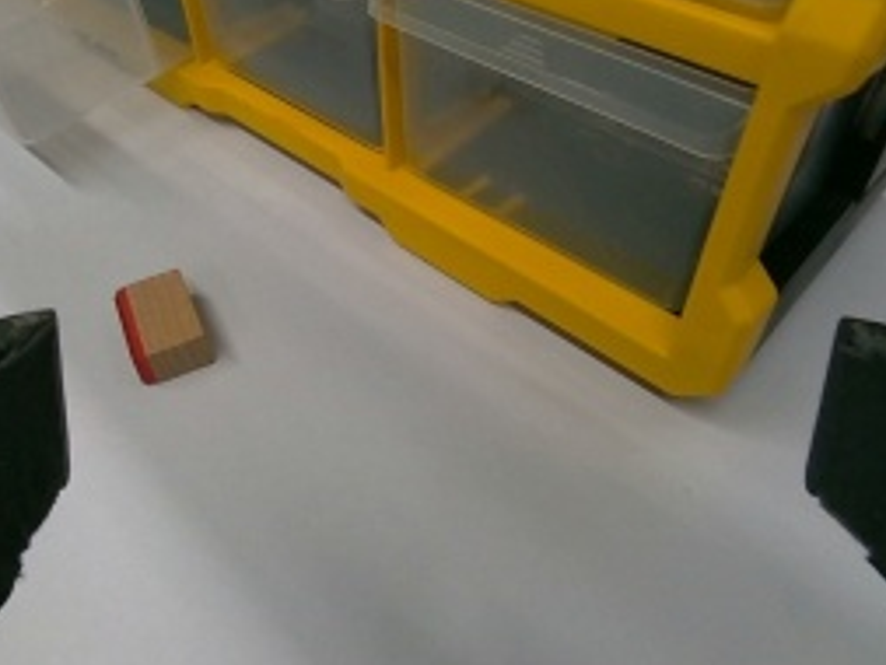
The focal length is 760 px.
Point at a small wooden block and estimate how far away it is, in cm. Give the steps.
Position in the image: (173, 351)
Endpoints: (129, 339), (198, 313)
Size in pixels = sqrt((198 - 129)**2 + (339 - 313)**2) = 74 px
Physical size ~ 2.4 cm
Depth = focal length * physical size / size in pixels = 760 * 2.4 / 74 = 24.6 cm
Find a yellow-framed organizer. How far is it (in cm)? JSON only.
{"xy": [807, 54], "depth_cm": 14.7}
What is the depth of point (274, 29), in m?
0.298
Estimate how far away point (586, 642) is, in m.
0.191
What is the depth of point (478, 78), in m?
0.233
